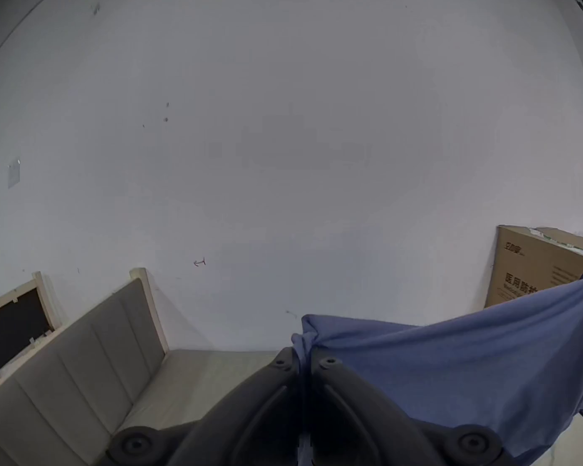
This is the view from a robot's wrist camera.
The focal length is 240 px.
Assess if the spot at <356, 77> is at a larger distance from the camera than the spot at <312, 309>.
no
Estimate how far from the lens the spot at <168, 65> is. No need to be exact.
70 cm
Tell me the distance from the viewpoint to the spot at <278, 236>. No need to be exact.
82 cm
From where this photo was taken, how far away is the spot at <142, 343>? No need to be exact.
72 cm
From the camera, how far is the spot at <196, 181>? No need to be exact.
79 cm
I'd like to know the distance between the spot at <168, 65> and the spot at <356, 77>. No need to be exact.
70 cm
